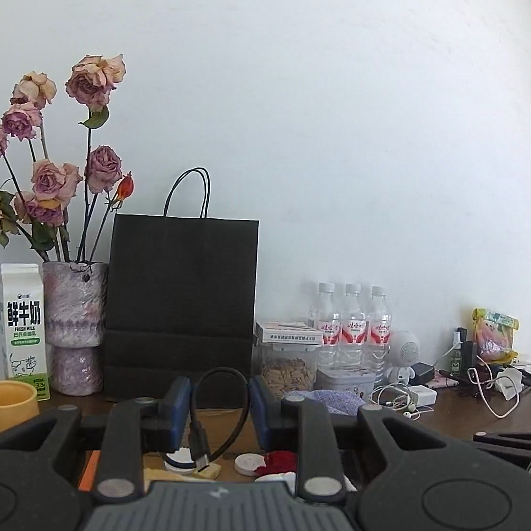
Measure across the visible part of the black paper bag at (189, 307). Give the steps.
Physical span ≈ 25.4 cm
Endpoints: (105, 304), (254, 311)
Span in pixels = √((254 − 105)² + (311 − 304)²) = 149 px
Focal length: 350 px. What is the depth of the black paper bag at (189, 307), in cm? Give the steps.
Depth = focal length × physical span / span in pixels = 350 × 25.4 / 149 = 59.7 cm
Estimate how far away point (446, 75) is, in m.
0.71
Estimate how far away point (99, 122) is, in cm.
41.8
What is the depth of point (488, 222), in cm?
75.4
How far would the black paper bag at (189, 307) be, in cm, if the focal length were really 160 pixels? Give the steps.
Depth = focal length × physical span / span in pixels = 160 × 25.4 / 149 = 27.3 cm
